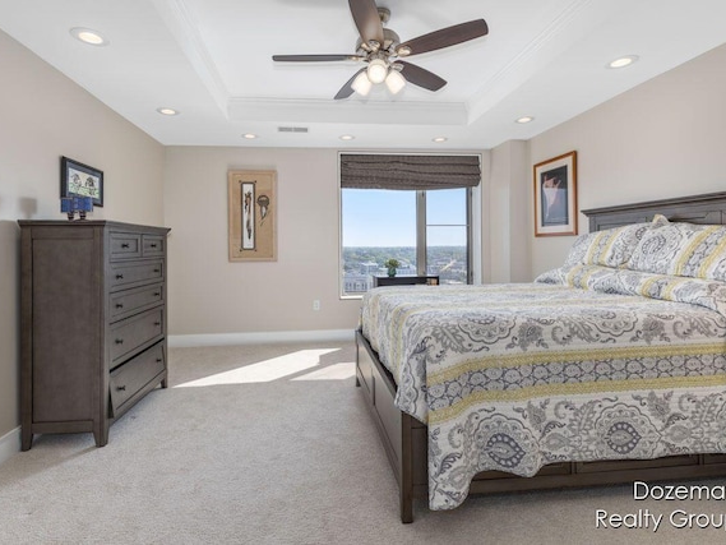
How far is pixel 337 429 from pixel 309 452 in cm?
31

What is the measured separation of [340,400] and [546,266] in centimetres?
277

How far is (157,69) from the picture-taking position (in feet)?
8.81

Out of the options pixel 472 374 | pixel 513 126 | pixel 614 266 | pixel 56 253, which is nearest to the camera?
pixel 472 374

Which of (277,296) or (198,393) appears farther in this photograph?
(277,296)

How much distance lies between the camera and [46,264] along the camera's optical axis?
2226mm

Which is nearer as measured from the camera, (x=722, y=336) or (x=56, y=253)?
(x=722, y=336)

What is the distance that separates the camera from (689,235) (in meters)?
2.34

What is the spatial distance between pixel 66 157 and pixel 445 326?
9.13ft

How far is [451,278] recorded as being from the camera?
17.7 ft

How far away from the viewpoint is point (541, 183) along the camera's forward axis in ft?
14.5

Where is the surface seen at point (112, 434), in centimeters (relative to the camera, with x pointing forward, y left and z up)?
(240, 151, -98)

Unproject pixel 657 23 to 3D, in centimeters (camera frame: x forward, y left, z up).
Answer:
(230, -161, 137)

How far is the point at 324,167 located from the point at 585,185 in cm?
276

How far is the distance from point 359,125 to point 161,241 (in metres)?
2.15

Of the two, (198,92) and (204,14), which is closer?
(204,14)

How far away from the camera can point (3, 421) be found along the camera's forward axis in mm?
2105

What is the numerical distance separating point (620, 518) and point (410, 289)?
168 cm

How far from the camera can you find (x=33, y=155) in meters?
2.37

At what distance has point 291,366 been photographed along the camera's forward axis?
12.5 ft

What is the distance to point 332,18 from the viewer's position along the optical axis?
100 inches

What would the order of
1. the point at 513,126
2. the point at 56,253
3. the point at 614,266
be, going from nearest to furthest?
1. the point at 56,253
2. the point at 614,266
3. the point at 513,126

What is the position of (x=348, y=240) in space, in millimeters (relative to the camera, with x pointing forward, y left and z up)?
(5141, 185, 403)
